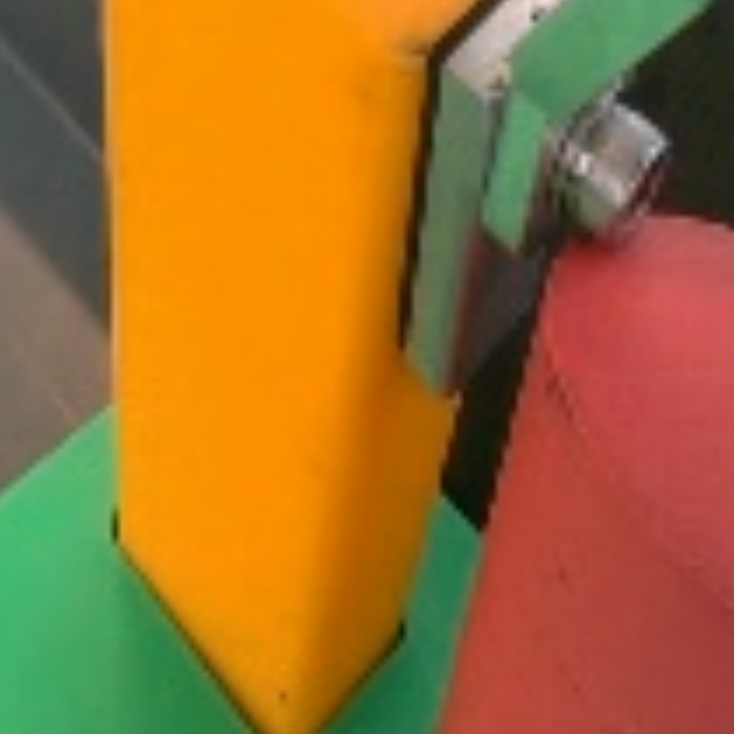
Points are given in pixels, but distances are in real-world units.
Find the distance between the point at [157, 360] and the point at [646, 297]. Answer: 78 millimetres.
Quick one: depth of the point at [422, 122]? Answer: 117 millimetres.
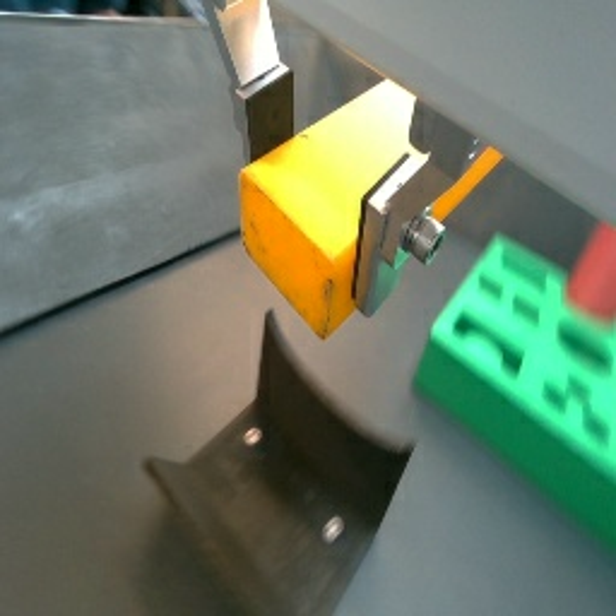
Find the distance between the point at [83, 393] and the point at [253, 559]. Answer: 164 millimetres.
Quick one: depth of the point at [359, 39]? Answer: 76 millimetres.
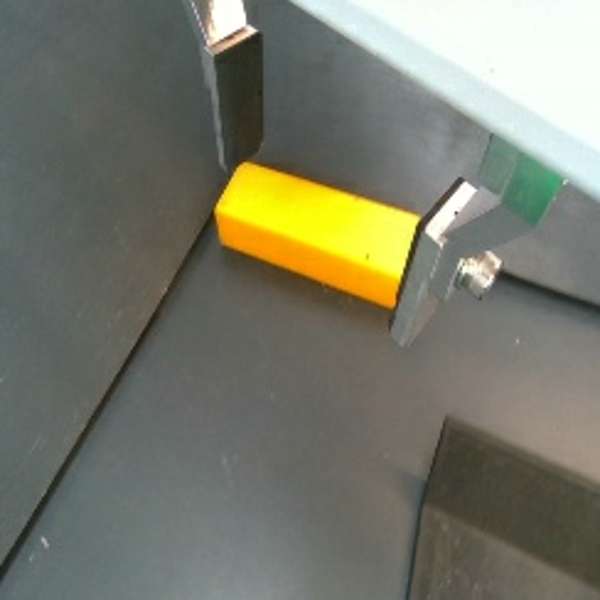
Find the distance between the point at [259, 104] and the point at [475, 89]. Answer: 119 millimetres.
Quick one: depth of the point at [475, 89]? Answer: 66 millimetres.
